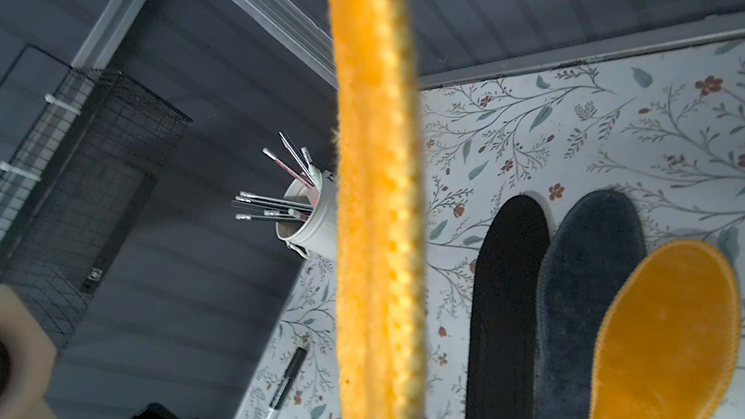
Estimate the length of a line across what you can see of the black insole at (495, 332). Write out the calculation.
Physical size ≈ 6.1 cm
Opposite edges: (470, 331), (535, 336)
Size in the image = √((535 − 470)² + (336 − 331)²) = 65 px
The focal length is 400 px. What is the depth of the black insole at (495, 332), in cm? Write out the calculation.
Distance from the camera = focal length × physical size / size in the image = 400 × 6.1 / 65 = 37.5 cm
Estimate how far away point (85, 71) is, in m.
0.498
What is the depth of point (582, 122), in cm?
40.7
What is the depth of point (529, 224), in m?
0.393
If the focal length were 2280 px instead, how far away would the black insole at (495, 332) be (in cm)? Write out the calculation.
Distance from the camera = focal length × physical size / size in the image = 2280 × 6.1 / 65 = 214.0 cm
